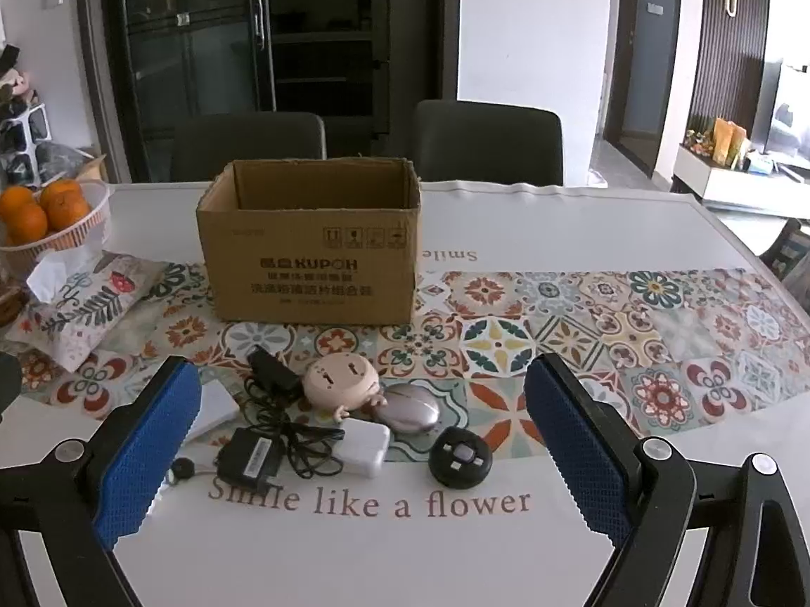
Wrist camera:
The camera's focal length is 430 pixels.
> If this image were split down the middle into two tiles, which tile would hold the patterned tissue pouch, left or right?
left
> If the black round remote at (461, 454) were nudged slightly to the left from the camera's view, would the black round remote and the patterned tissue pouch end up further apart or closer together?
closer together
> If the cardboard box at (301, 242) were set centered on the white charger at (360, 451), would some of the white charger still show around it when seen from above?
no
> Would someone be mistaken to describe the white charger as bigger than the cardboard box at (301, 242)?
yes
